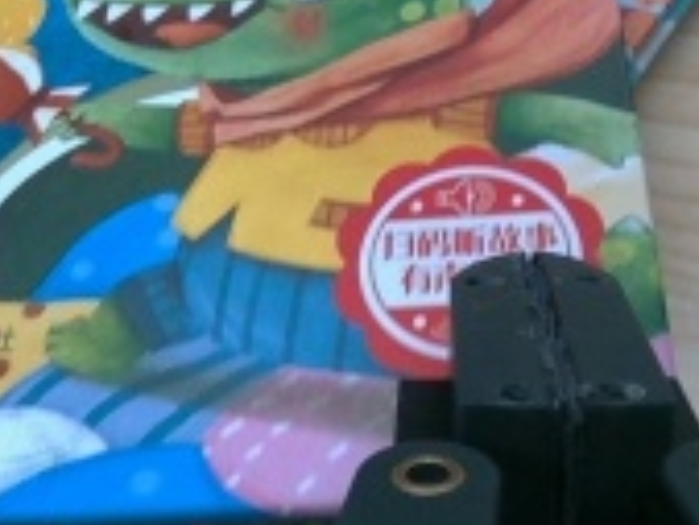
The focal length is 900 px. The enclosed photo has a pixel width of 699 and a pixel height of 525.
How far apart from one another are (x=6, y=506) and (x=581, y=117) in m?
0.095

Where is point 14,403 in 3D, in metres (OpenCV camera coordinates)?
(-0.044, 0.019, 0.126)

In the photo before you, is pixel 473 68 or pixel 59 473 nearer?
pixel 59 473

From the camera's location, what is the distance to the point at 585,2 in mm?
143

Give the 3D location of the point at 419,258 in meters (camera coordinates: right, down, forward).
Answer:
(0.010, -0.001, 0.124)

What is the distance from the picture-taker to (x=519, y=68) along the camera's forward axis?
138 mm

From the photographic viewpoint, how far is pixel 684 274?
0.148 meters

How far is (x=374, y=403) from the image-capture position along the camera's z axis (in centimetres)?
11.6

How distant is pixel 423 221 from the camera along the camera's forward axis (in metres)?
0.127

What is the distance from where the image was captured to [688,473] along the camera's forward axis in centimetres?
6.5

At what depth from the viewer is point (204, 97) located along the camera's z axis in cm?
14.7

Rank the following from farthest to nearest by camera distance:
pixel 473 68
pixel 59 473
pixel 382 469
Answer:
pixel 473 68 → pixel 59 473 → pixel 382 469

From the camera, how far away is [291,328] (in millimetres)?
123

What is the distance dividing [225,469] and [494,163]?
0.185ft

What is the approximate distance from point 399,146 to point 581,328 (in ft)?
0.199

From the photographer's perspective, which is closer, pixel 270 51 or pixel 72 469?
pixel 72 469

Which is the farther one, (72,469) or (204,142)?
(204,142)

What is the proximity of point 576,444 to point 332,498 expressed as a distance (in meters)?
0.040

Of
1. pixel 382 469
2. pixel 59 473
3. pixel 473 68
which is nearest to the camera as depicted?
pixel 382 469

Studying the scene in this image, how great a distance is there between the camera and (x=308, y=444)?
0.115 meters

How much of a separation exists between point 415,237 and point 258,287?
0.075ft

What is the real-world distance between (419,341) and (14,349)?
56 millimetres

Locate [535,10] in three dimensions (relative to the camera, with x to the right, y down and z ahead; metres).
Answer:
(0.030, -0.041, 0.144)
